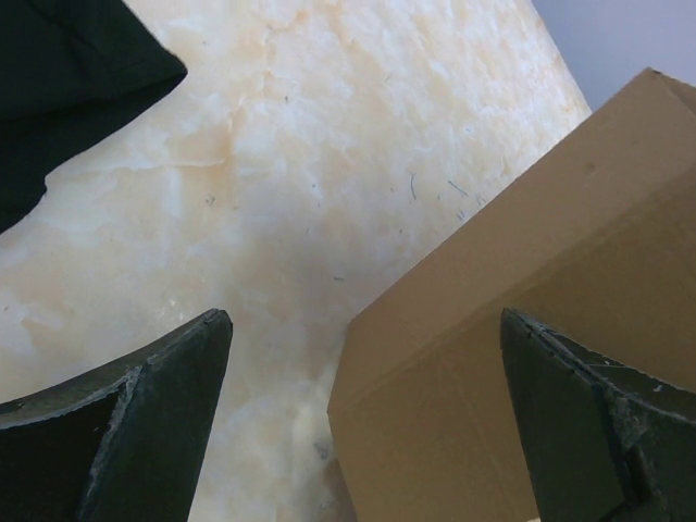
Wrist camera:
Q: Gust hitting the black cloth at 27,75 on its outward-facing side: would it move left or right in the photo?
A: Right
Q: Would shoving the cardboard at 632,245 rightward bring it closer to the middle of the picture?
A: No
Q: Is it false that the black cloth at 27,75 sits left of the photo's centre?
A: No
